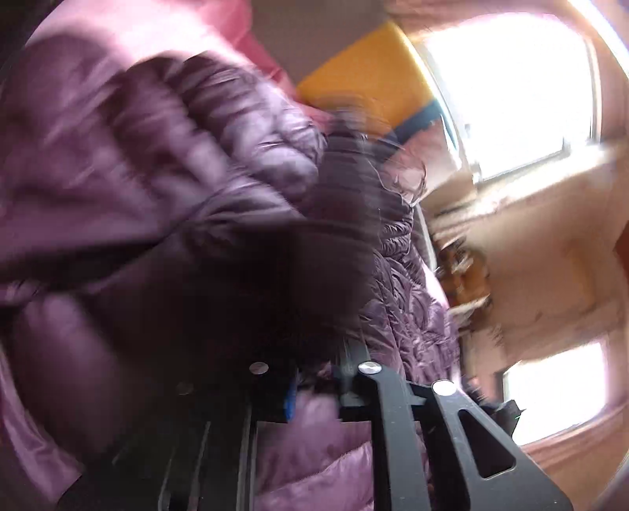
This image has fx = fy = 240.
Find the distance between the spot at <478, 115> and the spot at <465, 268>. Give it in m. About 1.43 meters.
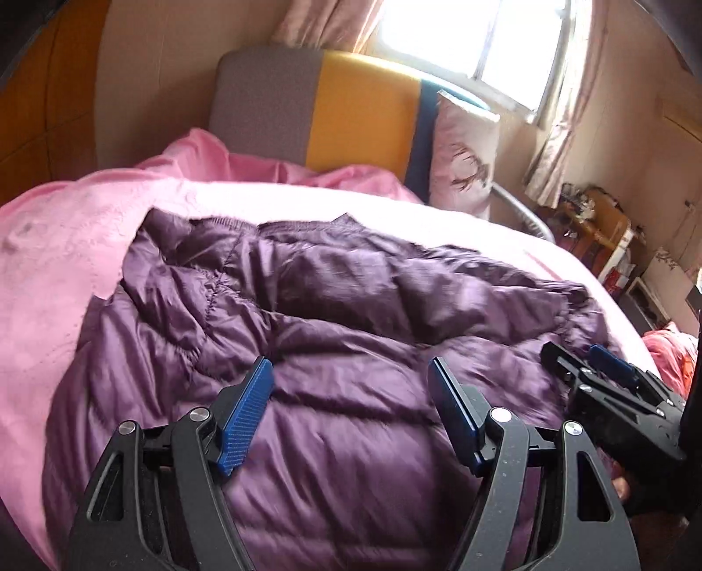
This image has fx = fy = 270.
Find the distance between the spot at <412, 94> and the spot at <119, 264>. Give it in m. About 1.08 meters.
